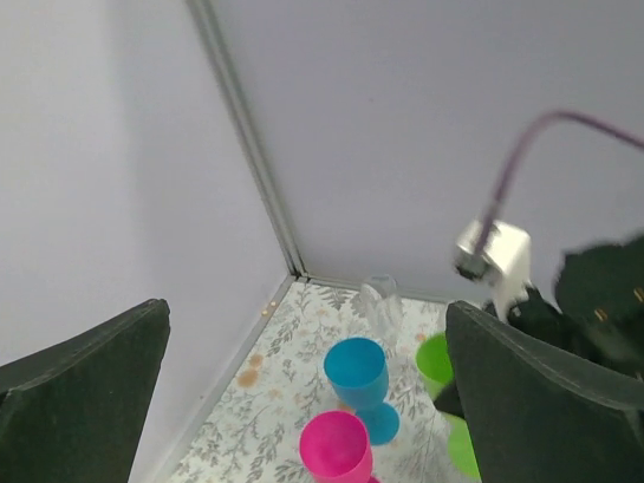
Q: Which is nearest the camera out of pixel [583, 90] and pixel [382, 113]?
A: pixel [583, 90]
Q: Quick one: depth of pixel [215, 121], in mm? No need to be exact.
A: 812
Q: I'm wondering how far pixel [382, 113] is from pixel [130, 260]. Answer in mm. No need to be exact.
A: 448
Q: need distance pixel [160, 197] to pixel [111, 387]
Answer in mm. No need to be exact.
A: 644
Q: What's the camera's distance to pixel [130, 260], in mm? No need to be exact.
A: 671
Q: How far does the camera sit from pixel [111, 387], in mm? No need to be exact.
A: 108
